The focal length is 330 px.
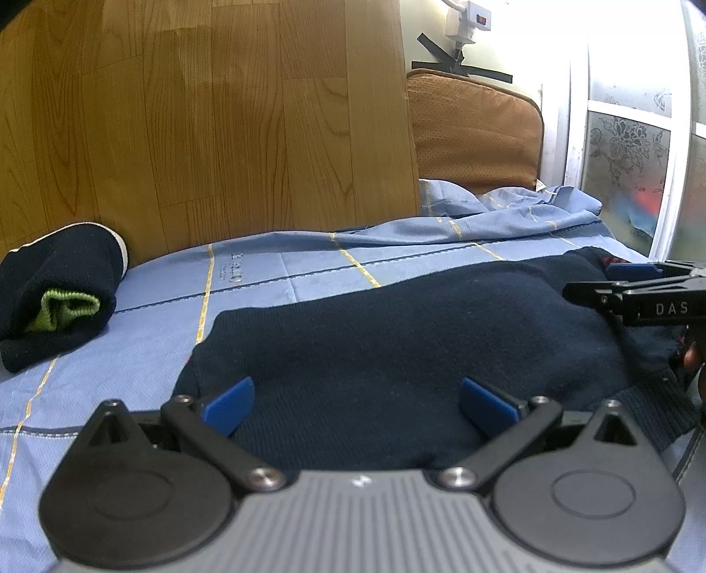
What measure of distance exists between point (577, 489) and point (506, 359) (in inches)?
4.74

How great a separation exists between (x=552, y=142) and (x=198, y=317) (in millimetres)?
703

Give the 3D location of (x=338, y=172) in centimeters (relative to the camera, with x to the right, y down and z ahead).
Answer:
(-3.1, -17.4, 42.5)

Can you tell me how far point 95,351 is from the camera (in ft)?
0.695

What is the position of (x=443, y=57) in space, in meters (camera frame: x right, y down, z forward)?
(0.130, -0.386, 0.411)

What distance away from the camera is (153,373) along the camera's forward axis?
0.635 feet

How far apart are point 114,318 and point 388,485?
1.055ft

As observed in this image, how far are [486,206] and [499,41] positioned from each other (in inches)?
12.87

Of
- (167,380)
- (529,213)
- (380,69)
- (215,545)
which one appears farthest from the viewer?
(529,213)

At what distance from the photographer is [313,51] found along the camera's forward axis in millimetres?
334

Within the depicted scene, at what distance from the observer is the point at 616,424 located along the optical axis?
70mm

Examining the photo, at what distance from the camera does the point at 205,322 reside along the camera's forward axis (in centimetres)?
25.6

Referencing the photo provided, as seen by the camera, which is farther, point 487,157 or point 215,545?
point 487,157

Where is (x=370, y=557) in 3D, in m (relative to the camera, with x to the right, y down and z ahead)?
(0.001, 0.041, 0.041)

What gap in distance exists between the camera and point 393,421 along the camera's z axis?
142 millimetres

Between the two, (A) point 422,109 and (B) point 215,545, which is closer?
(B) point 215,545

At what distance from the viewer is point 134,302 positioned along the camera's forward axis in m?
0.289

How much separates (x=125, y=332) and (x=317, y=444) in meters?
0.224

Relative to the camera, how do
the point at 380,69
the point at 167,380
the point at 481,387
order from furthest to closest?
the point at 380,69, the point at 167,380, the point at 481,387

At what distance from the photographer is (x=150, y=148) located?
0.315 meters

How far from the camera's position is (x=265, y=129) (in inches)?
14.36

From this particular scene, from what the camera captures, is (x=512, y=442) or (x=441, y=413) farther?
(x=441, y=413)

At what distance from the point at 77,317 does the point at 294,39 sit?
40.0cm
